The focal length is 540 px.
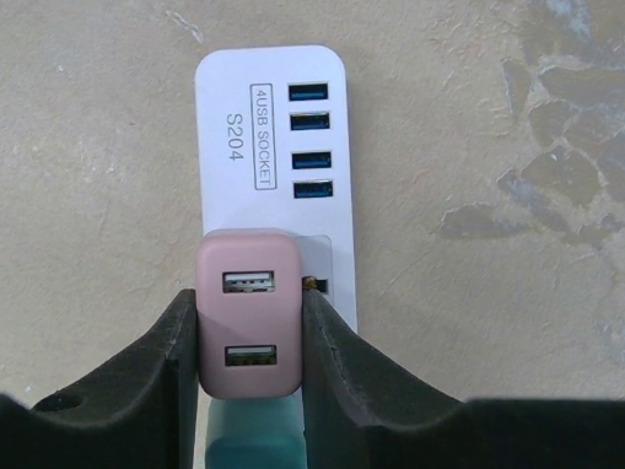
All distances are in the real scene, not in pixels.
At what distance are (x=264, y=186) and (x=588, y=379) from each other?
0.496 ft

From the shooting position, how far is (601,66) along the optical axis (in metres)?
0.214

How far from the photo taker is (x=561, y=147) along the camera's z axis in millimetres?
214

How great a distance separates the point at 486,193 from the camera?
0.693ft

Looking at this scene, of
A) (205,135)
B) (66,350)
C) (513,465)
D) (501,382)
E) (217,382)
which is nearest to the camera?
(513,465)

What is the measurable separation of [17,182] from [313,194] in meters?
0.112

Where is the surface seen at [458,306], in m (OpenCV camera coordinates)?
(0.056, 0.028, 0.212)

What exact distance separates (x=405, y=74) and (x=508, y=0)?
0.048 m

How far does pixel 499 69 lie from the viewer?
0.210 meters

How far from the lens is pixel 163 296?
0.198m

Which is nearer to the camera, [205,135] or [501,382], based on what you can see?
[205,135]

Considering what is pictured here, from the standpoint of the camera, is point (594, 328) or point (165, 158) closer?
point (165, 158)

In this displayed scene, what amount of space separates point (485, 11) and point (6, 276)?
0.207 m

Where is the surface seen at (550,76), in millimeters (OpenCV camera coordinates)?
(89, -60, 212)

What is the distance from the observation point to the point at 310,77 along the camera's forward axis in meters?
0.171

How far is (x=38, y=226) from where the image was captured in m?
0.192

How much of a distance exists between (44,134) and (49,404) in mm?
149

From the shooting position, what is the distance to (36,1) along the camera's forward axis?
0.619 feet

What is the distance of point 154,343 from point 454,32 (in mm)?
167

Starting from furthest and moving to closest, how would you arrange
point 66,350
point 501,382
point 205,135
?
point 501,382, point 66,350, point 205,135

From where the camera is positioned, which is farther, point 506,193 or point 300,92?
point 506,193

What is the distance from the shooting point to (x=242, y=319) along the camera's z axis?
12.7 cm

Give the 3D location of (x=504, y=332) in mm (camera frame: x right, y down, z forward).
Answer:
(74, 38, 214)
